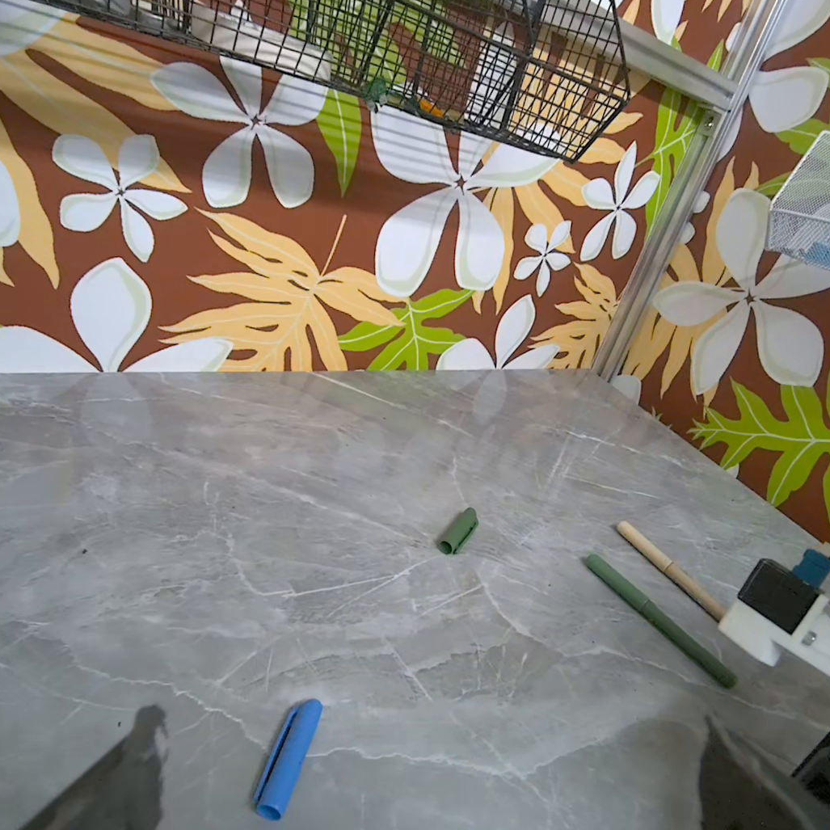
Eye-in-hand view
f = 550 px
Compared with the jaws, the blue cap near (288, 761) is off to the left.
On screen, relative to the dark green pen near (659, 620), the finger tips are lower.
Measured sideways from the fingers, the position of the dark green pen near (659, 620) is 19.4 cm right.
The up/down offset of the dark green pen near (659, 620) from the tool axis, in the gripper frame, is 22.4 cm down.
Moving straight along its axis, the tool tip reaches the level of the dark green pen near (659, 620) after 27.8 cm.
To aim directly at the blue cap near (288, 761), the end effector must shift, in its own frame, down.
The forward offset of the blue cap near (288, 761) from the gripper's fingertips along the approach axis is 12.2 cm.
